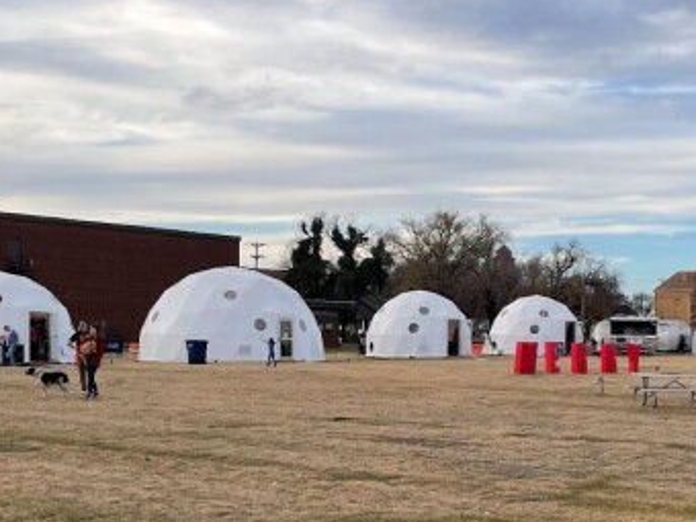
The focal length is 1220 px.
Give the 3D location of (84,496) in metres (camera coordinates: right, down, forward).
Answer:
(-2.29, 2.08, 11.03)

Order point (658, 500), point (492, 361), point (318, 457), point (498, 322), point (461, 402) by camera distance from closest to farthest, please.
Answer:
point (658, 500)
point (318, 457)
point (461, 402)
point (492, 361)
point (498, 322)

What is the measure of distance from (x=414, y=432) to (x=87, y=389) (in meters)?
10.3

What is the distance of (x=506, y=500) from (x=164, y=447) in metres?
6.11

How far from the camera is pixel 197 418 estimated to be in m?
20.3

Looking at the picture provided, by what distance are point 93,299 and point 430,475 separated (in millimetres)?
71340

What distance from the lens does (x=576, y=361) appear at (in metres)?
38.5

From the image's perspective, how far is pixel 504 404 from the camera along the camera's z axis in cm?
2386

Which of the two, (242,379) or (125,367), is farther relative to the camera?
(125,367)

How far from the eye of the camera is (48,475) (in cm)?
1254

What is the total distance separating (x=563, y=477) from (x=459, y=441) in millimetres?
4083

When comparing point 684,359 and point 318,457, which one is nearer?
point 318,457

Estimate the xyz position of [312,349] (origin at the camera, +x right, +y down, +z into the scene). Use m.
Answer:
(-1.51, 3.90, 54.21)

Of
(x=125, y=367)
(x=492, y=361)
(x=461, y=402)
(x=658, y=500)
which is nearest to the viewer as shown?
(x=658, y=500)

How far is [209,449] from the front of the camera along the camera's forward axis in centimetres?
1533

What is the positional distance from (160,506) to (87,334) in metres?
16.7

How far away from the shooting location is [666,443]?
1581 centimetres

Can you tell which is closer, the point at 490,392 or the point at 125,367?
the point at 490,392

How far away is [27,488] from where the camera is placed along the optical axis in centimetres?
1160

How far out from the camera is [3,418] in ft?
66.5

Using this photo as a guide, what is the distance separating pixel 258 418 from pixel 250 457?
6.13m

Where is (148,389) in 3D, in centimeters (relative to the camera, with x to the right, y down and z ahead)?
(-460, 306, 2936)

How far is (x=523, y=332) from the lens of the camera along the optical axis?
68555mm
